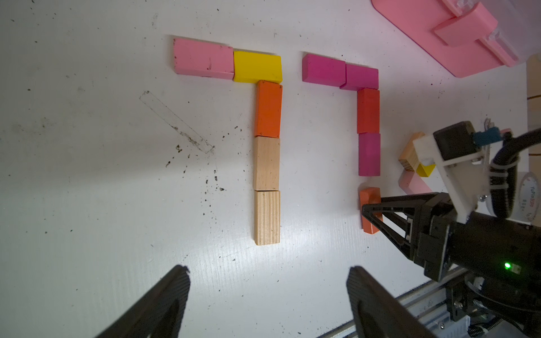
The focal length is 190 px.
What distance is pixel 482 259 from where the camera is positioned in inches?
7.08

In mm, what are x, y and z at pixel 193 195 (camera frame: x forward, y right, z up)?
(209, -84, -29)

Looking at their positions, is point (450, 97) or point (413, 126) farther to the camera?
point (450, 97)

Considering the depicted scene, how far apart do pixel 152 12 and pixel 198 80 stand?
7.3cm

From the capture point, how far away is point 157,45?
0.640 feet

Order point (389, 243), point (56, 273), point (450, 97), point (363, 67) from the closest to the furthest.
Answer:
point (56, 273)
point (363, 67)
point (389, 243)
point (450, 97)

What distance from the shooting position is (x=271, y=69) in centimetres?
22.2

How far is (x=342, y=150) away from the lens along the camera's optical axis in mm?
276

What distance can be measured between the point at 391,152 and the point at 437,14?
189mm

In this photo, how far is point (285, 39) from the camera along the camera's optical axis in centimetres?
24.3

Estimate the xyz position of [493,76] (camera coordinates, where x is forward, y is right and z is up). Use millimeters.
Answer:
(404, 481, 185)

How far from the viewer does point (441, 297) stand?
14.04 inches

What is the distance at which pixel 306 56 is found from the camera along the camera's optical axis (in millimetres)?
241

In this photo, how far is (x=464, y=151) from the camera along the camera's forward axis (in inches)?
7.32

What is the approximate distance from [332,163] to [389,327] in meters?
0.219

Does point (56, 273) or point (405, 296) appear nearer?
point (56, 273)
